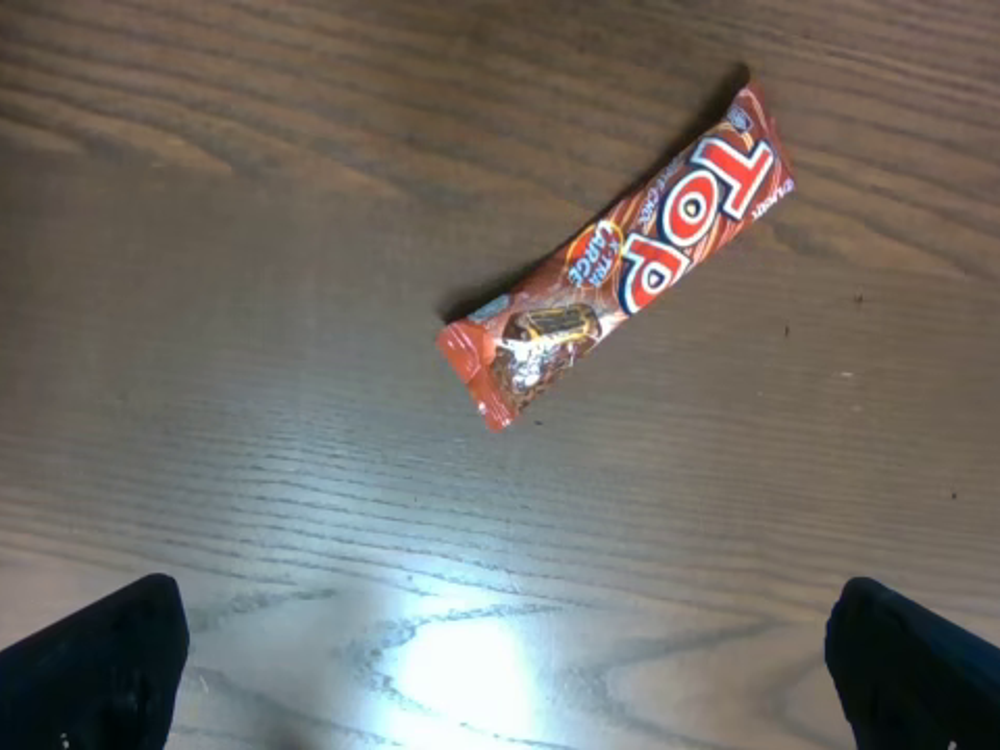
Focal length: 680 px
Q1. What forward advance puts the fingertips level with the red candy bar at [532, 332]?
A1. Roughly 0.190 meters.

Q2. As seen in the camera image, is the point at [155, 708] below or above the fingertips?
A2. Below.

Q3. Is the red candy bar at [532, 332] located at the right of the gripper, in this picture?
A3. yep

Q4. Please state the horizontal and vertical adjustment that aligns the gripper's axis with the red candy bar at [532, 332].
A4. 0.012 meters to the right; 0.035 meters down.

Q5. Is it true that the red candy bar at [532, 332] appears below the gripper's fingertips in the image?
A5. Nope.

